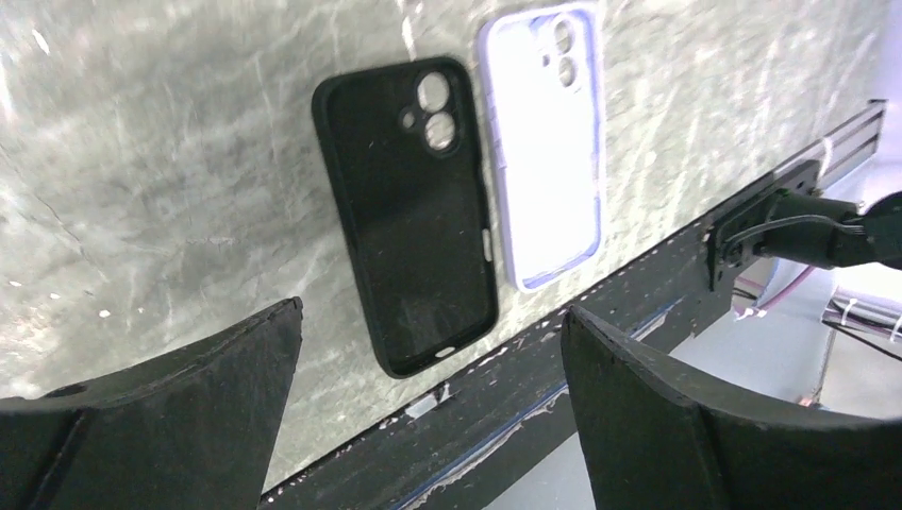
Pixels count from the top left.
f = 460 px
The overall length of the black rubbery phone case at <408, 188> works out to 15.2 centimeters.
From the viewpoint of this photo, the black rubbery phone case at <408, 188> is 21.8 centimeters away.
